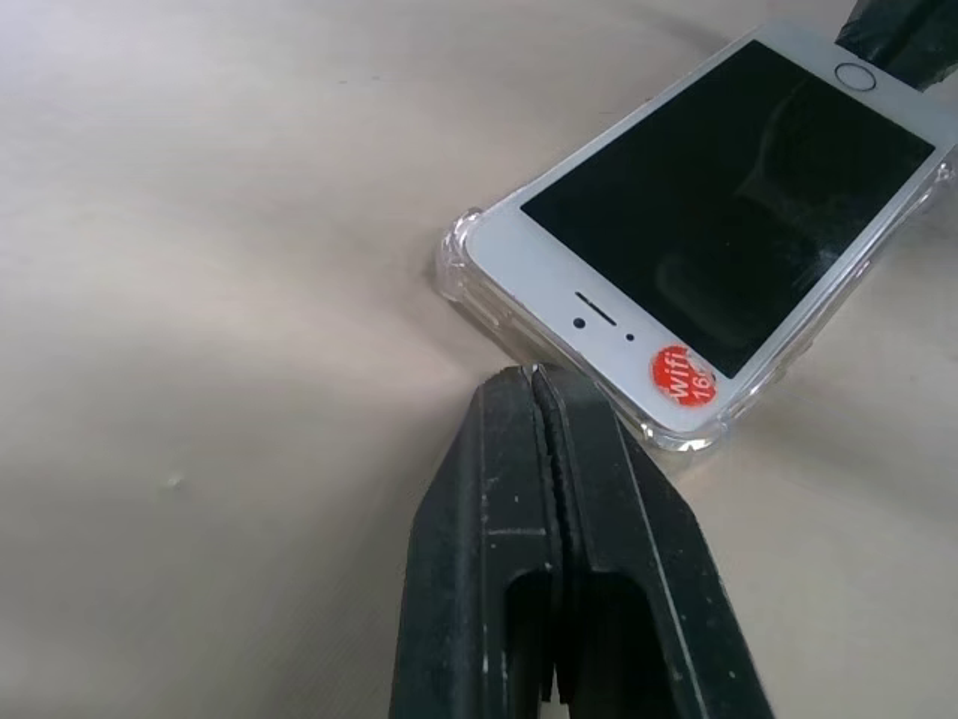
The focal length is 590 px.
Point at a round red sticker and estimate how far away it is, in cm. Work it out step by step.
Location: (684, 376)
Edge pixels: (656, 354), (708, 403)
Span in pixels = sqrt((708 - 656)^2 + (403 - 354)^2) = 71 px
Physical span: about 1.2 cm
Depth = focal length * physical span / span in pixels = 590 * 1.2 / 71 = 10.0 cm
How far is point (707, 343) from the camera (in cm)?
10.6
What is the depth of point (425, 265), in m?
0.12
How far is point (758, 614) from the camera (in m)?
0.09
